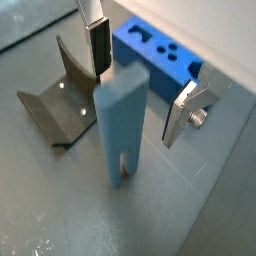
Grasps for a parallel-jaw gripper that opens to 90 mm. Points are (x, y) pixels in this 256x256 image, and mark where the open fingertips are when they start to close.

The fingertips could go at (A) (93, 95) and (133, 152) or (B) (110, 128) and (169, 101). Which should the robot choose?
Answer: A

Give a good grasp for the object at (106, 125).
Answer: [[90, 128], [151, 101]]

